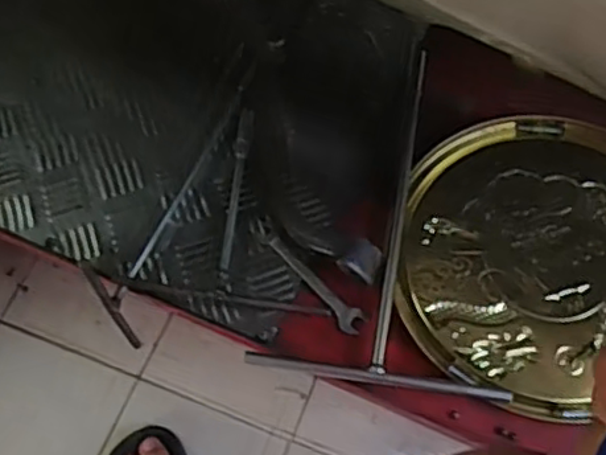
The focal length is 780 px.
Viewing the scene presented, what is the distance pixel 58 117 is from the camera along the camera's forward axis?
2.390 ft

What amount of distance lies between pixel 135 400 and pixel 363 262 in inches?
17.70

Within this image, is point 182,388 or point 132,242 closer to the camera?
point 132,242

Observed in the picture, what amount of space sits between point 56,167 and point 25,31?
183mm

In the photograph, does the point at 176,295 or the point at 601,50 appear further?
the point at 176,295

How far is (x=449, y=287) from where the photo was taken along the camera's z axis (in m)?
0.628

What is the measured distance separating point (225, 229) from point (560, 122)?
0.313m

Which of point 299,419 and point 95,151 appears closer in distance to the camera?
point 95,151

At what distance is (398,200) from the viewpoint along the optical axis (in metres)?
0.655

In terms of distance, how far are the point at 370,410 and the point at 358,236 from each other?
1.127 feet

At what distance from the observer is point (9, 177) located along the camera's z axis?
70.1 cm

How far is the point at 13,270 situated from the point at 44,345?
0.110 metres

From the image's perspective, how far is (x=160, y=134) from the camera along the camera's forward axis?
711 millimetres

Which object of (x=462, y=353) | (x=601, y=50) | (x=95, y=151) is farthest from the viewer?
(x=95, y=151)

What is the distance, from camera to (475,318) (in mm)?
616

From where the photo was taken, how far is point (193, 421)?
2.993ft

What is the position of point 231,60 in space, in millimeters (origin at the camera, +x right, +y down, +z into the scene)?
(-65, -152, 711)

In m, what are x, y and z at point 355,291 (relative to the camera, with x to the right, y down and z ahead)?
(0.043, 0.052, 0.635)

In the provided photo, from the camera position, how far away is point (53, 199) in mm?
687

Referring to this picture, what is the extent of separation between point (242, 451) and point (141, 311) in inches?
9.21

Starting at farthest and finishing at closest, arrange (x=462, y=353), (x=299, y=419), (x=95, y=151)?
1. (x=299, y=419)
2. (x=95, y=151)
3. (x=462, y=353)

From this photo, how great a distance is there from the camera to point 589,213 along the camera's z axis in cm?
64.8

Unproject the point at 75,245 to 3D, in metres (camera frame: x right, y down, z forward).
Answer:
(-0.194, 0.015, 0.670)
